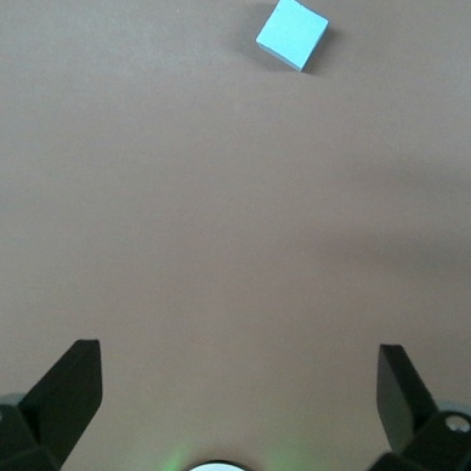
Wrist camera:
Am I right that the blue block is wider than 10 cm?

No

